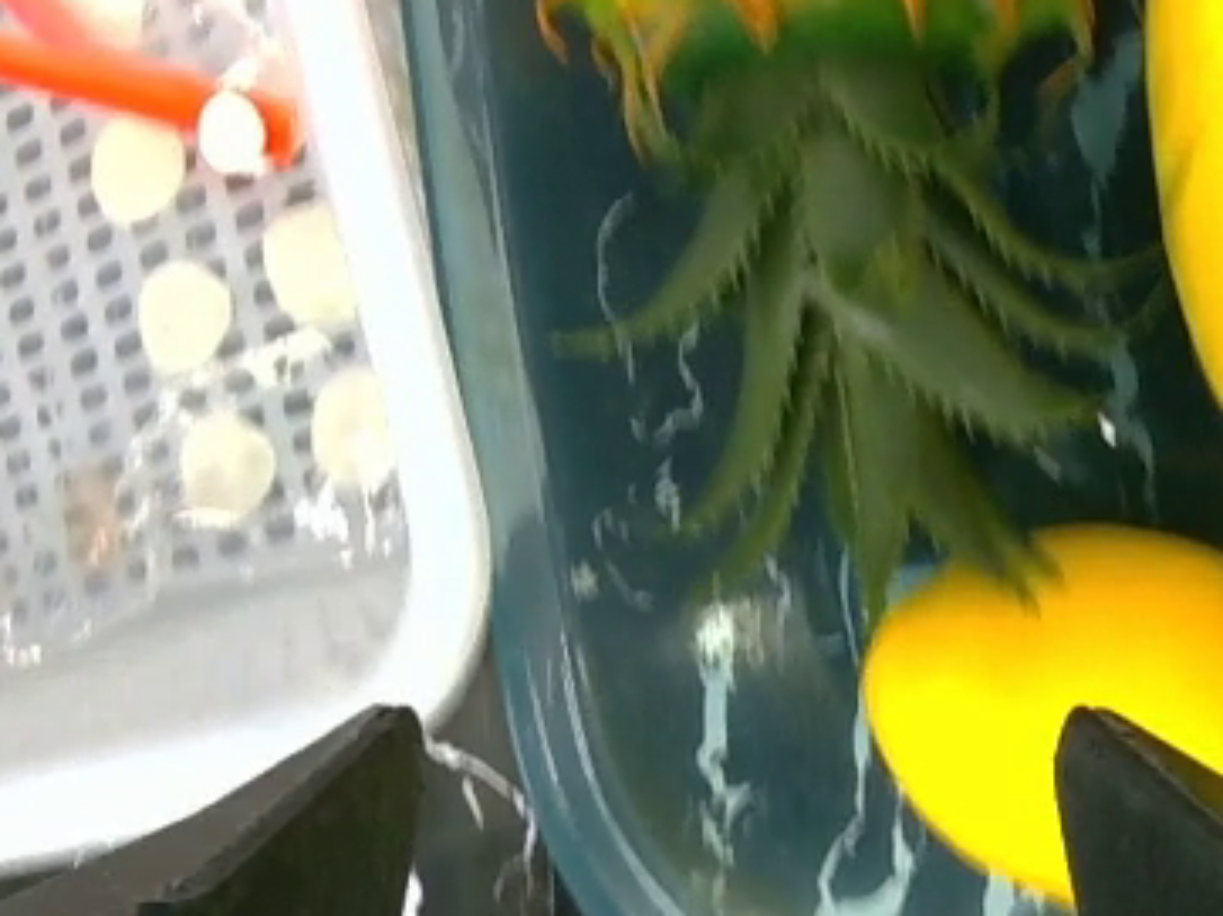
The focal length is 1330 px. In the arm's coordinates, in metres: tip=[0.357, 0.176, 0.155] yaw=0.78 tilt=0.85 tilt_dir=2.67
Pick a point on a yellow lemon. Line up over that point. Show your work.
Yellow lemon: at (1160, 633)
Where the gripper would land: (917, 635)
Offset right in the image ≈ 0.040 m
Offset up in the image ≈ 0.002 m
Image right, in the arm's axes = (cos(yaw), sin(yaw)) = (cos(0.78), sin(0.78)) = (0.711, 0.703)
Image up, in the arm's axes = (-sin(yaw), cos(yaw)) = (-0.703, 0.711)
Move = offset right × image right + offset up × image up = 0.040 × (0.711, 0.703) + 0.002 × (-0.703, 0.711) = (0.027, 0.030) m
New position = tip + move = (0.357, 0.176) + (0.027, 0.030) = (0.384, 0.206) m
Distance to move = √(0.027² + 0.030²) = 0.040 m
Lined up to begin with (within 0.02 m)? 0.040 ≥ 0.02, so no
